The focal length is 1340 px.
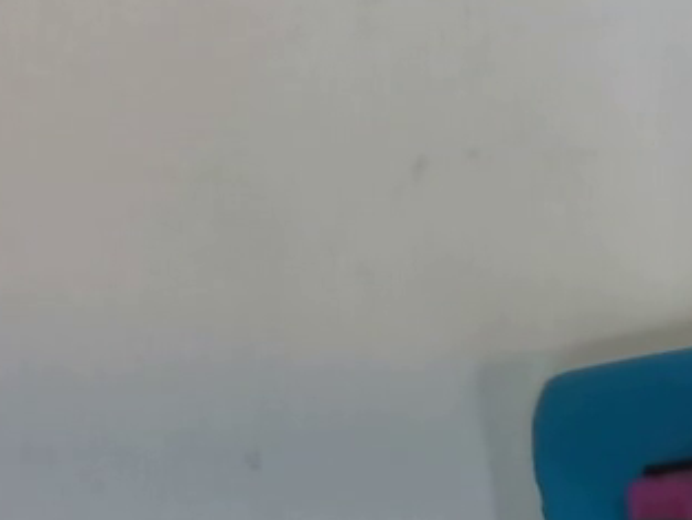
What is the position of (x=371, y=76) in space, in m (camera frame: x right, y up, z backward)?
(0.003, 0.023, -0.171)

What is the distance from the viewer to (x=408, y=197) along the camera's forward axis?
0.17m

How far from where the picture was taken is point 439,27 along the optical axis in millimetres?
171

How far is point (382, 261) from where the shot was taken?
17.0cm

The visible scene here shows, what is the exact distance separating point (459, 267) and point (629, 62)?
3.3 centimetres

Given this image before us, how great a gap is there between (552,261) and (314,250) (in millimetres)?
30

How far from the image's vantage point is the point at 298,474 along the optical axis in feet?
0.56

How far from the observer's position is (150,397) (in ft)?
0.57

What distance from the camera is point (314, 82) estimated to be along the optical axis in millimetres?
172

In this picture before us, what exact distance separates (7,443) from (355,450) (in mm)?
46

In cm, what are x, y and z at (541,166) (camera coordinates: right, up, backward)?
(2.4, 1.2, -16.8)

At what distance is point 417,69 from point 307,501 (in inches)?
2.24

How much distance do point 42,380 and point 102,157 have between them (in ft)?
0.10

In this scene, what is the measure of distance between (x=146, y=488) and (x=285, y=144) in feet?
0.16

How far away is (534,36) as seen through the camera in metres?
0.17

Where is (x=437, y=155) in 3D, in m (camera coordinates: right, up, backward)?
(0.012, 0.013, -0.170)

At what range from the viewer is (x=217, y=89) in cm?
17.4

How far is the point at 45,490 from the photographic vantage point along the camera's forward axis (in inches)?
6.89
